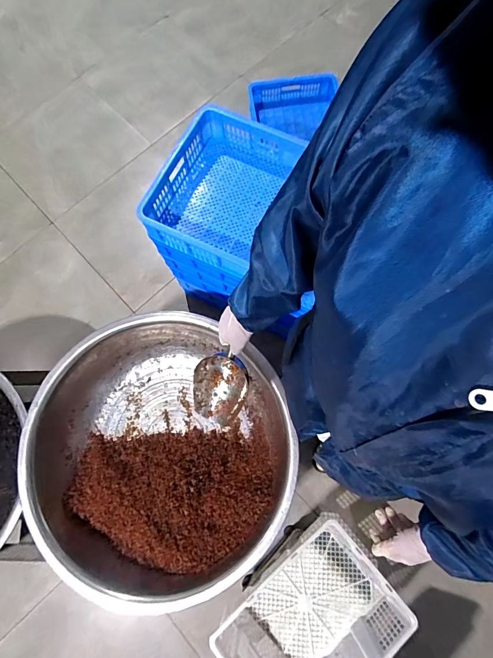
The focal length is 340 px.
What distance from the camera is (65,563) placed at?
0.83 metres

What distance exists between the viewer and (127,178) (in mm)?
1542

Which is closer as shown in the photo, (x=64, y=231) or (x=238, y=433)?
(x=238, y=433)

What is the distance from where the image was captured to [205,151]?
40.17 inches

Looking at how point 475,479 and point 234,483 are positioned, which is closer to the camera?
point 475,479

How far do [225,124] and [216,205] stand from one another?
23.0cm

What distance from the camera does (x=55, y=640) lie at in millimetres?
1091

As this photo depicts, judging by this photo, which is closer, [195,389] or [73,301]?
[195,389]

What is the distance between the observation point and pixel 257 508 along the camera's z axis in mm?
906

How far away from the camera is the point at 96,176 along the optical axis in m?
1.57

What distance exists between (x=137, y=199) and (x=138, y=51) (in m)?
0.74

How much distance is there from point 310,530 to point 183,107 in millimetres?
1845

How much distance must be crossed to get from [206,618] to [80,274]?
4.440ft

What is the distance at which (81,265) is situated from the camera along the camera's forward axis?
143.3 centimetres

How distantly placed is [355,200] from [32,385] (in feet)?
3.96

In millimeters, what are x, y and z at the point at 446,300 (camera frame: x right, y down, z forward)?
(111, -16, 188)

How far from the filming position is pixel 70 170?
154.8 cm

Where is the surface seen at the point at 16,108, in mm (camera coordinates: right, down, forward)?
(-1084, -1039, 1623)

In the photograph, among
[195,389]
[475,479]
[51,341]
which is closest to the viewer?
[475,479]

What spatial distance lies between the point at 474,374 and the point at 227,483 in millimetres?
898

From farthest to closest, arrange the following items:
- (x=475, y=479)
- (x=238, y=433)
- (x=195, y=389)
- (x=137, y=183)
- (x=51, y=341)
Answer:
(x=137, y=183)
(x=51, y=341)
(x=238, y=433)
(x=195, y=389)
(x=475, y=479)

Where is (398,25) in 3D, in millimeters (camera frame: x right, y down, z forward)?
(78, -156, 176)

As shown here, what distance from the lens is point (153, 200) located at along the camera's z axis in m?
0.92
